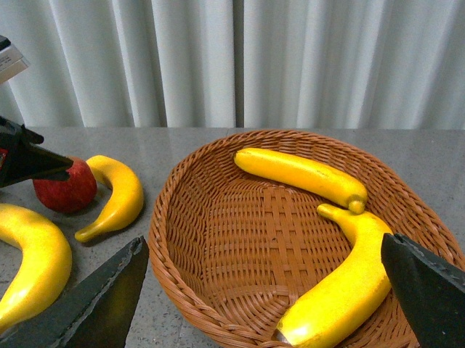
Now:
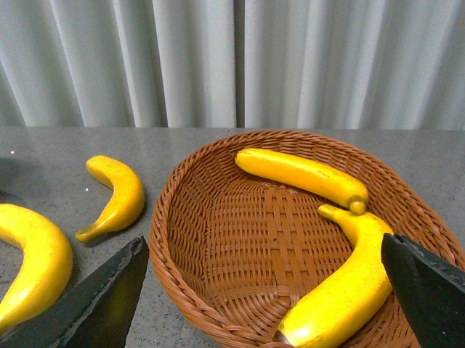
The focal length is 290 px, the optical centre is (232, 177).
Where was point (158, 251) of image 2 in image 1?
[156, 251]
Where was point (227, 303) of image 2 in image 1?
[225, 302]
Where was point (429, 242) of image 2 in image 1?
[428, 241]
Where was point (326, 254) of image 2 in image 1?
[325, 253]
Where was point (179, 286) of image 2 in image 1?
[177, 285]
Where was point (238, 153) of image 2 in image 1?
[237, 152]
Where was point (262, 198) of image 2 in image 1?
[261, 197]
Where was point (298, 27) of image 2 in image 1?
[297, 26]
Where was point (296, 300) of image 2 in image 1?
[294, 299]
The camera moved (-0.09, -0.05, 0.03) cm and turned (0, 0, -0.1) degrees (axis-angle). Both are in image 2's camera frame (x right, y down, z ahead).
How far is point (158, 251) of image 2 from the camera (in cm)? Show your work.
Match in image 1: (156, 251)
Lens distortion: small
With the camera's turn undone = (156, 251) rotated by (0, 0, 0.1) degrees = (156, 251)
Shift in x = 156 - 158 = -2 px, too small to triangulate
Depth ≈ 23.0 cm
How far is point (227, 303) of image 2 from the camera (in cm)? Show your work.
Match in image 1: (225, 302)
Lens distortion: small
With the camera's turn undone = (225, 302) rotated by (0, 0, 0.1) degrees = (225, 302)
Shift in x = 225 - 227 = -2 px, too small to triangulate
Depth ≈ 24.9 cm
